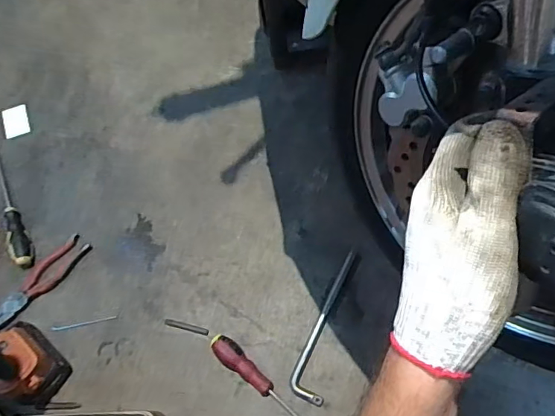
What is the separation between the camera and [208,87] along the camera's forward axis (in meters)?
0.996

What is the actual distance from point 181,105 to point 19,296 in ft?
1.436

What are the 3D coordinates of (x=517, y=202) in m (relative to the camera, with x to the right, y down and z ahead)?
(0.118, -0.003, 0.229)

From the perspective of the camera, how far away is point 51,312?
85.5 cm

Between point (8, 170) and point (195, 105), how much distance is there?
0.376 metres

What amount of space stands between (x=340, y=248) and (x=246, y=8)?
1.826 ft

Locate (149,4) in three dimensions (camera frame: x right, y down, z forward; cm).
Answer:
(-28.0, -45.2, 113.4)

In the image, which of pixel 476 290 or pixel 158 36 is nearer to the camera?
pixel 476 290

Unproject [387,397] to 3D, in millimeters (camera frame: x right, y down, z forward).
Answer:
(60, 103, 257)

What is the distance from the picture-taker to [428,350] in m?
0.242

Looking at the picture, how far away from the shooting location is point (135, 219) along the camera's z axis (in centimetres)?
91.2

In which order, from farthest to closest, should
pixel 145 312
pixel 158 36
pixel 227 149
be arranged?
pixel 158 36, pixel 227 149, pixel 145 312

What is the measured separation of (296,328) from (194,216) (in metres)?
0.277

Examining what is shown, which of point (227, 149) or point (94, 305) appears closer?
point (94, 305)

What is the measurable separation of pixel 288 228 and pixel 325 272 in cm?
10.8

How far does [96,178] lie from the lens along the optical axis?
0.943 metres

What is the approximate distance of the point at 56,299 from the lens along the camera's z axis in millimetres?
860

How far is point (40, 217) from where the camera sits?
912 mm

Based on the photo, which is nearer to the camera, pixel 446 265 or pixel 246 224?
pixel 446 265

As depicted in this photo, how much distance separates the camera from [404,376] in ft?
0.826

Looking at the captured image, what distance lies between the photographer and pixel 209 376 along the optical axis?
775 mm

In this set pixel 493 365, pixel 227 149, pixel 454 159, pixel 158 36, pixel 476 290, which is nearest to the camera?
pixel 476 290

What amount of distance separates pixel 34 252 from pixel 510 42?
32.97 inches
